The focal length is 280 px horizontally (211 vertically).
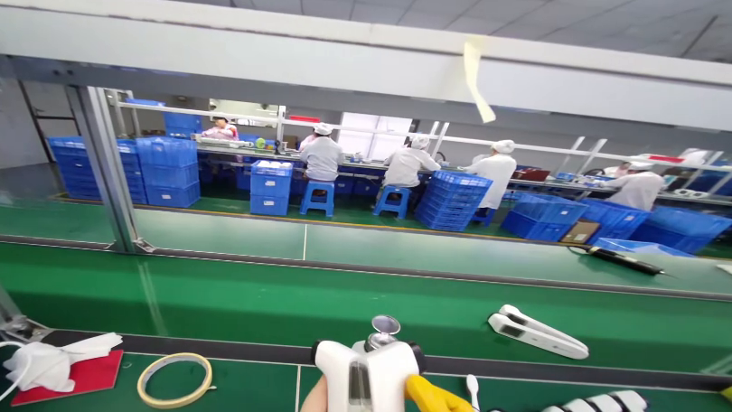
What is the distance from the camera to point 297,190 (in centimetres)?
390.3

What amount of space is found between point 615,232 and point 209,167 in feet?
18.775

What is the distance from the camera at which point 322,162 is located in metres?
3.239

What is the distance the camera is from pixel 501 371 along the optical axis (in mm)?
482

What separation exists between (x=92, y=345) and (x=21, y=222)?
77.3 cm

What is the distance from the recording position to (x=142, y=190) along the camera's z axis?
2826mm

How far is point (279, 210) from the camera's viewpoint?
3.133m

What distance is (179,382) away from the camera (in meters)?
0.278

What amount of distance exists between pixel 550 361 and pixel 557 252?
0.835 m

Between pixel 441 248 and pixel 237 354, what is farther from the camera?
pixel 441 248

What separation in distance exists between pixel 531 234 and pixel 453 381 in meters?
3.689

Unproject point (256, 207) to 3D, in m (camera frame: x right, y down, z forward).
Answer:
(-1.242, 0.004, 3.108)

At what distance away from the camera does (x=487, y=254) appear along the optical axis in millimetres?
1286

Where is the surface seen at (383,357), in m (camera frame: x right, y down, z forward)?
(0.014, 0.133, 0.172)

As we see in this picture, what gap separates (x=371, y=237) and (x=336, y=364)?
0.971 metres

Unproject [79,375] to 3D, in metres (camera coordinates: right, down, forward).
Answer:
(-0.366, 0.283, 0.248)

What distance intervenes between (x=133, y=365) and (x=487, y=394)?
1.645 ft

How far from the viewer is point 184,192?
9.725 ft

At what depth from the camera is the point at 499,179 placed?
11.643ft
